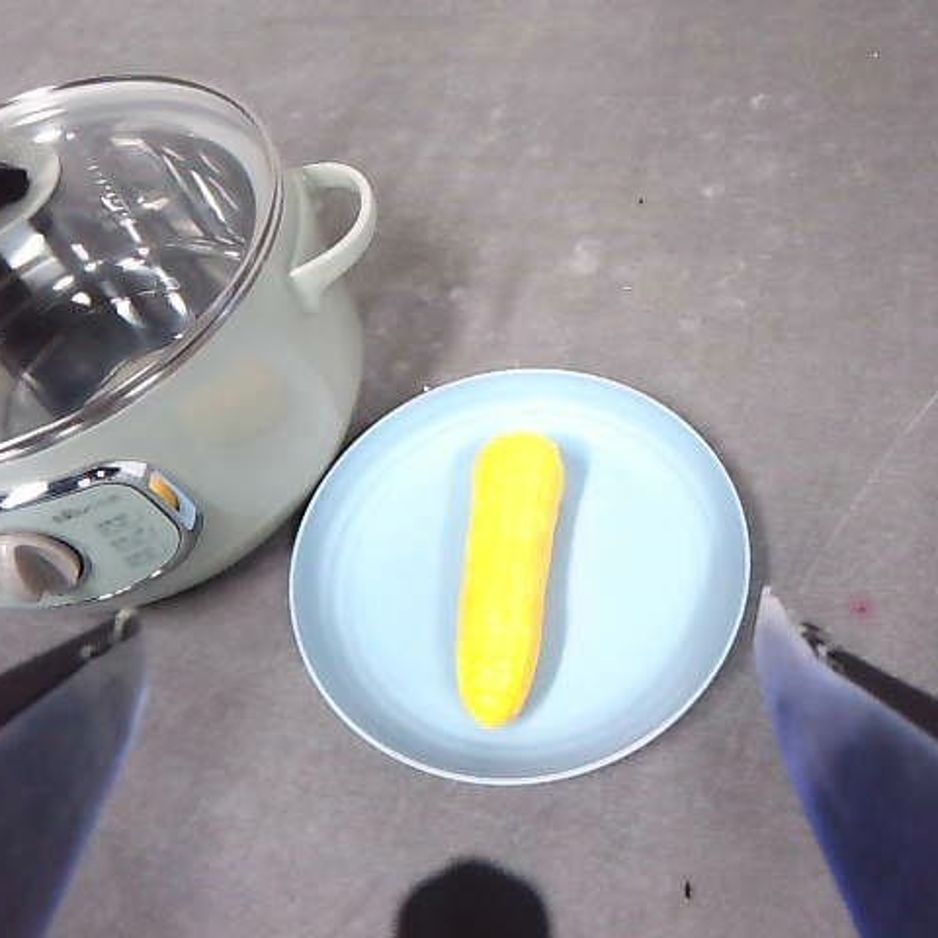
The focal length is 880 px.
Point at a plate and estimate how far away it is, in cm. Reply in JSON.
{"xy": [647, 587], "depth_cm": 38.8}
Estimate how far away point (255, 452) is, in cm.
38.3
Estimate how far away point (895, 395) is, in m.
0.422
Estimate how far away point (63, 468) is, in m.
0.332
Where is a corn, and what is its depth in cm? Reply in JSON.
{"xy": [509, 575], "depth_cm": 36.6}
